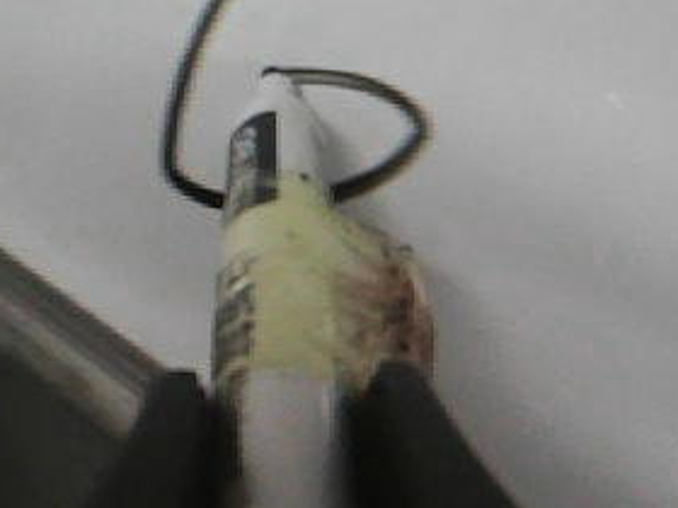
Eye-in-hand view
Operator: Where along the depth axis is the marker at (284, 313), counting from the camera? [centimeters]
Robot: 11.9 centimeters
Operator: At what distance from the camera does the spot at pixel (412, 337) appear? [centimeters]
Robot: 14.6 centimeters
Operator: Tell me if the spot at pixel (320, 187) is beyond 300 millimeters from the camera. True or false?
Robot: false
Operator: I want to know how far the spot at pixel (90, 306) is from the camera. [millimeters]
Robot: 229 millimeters
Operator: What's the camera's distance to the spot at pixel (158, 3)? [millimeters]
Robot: 208 millimeters
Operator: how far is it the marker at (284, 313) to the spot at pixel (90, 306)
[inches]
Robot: 4.6 inches
